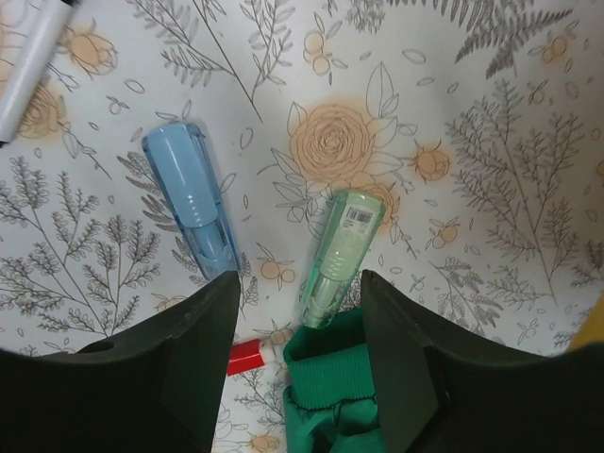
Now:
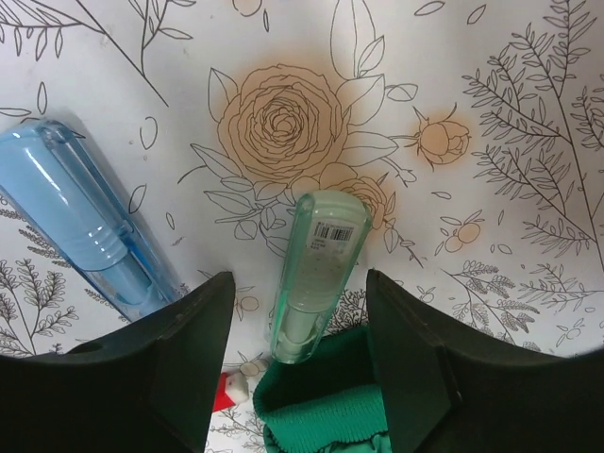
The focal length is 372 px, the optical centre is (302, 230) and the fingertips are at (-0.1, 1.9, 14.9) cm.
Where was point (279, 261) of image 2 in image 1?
[315, 241]
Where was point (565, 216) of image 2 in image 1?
[516, 228]
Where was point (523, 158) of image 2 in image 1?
[484, 181]
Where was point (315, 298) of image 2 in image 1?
[341, 268]
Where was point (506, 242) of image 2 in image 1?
[475, 244]
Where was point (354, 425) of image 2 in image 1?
[361, 380]
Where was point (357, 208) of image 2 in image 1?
[375, 201]
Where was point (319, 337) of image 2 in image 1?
[337, 308]
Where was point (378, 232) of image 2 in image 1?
[386, 226]
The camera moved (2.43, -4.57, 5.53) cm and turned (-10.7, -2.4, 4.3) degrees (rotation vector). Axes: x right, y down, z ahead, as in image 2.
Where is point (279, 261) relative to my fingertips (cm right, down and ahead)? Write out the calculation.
In image 1: (315, 241)
Lens distortion: small
Corrected for the turn = (315, 241) rotated by (10.7, 2.4, -4.3) degrees = (329, 169)
Disparity in y = 169 - 261 = -92 px
Pixels from centre = 169 - 230 = -61 px
Depth = (focal length * move down - pixels from centre * move ahead) / disparity = (372 * (-4.57) - (-61) * 5.53) / (-92) = (-1700.04 - (-337.33)) / (-92) = -1362.71 / (-92) = 14.8 cm
Right of the camera = (x - centre x) * depth / focal length = (279 - 302) * 14.8 / 372 = -0.9 cm
Down from the camera = (y - centre y) * depth / focal length = (261 - 230) * 14.8 / 372 = 1.2 cm
Offset = (right, down, depth) - fingertips = (-0.9, 1.2, 14.8) - (-0.1, 1.9, 14.9) = (-0.8, -0.7, -0.1) cm
Between the fingers? yes
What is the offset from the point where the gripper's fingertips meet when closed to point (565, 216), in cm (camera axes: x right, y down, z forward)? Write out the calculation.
In image 1: (516, 228)
Lens distortion: small
Corrected for the turn = (516, 228) rotated by (10.7, 2.4, -4.3) degrees = (539, 139)
Disparity in y = 139 - 216 = -77 px
Pixels from centre = 139 - 230 = -91 px
Depth = (focal length * move down - pixels from centre * move ahead) / disparity = (372 * (-4.57) - (-91) * 5.53) / (-77) = (-1700.04 - (-503.23)) / (-77) = -1196.81 / (-77) = 15.5 cm
Right of the camera ~ 11.1 cm
Down from the camera ~ -0.6 cm
Offset = (right, down, depth) - fingertips = (11.1, -0.6, 15.5) - (-0.1, 1.9, 14.9) = (11.2, -2.5, 0.6) cm
Between the fingers? no
